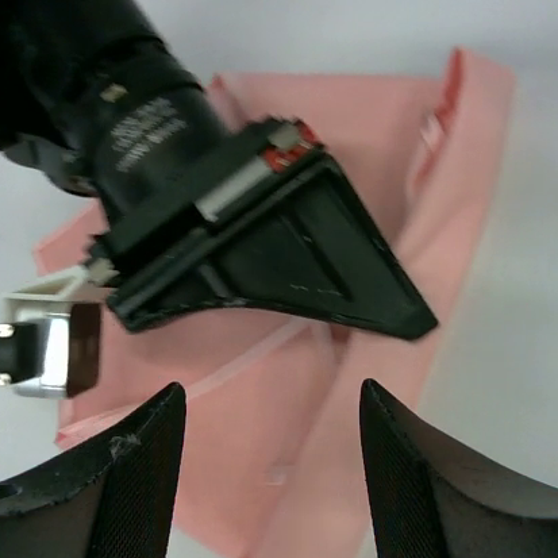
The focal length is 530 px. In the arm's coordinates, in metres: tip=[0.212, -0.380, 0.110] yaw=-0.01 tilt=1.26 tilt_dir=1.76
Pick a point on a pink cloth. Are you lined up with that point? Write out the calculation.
Pink cloth: pixel (270, 496)
Going straight down, the gripper lands at: (390, 431)
Gap right in the image ≈ -0.061 m
Gap up in the image ≈ -0.027 m
Image right, in the arm's axes = (cos(yaw), sin(yaw)) = (cos(-0.01), sin(-0.01)) = (1.000, -0.010)
Image up, in the arm's axes = (-sin(yaw), cos(yaw)) = (0.010, 1.000)
Move = gap right * image right + gap up * image up = -0.061 * (1.000, -0.010) + (-0.027) * (0.010, 1.000) = (-0.061, -0.026) m
New position = tip + move = (0.212, -0.380) + (-0.061, -0.026) = (0.151, -0.406) m
Length of the move = sqrt((-0.061)^2 + (-0.026)^2) = 0.066 m
Lined up (within 0.02 m)? 0.066 >= 0.02, so no
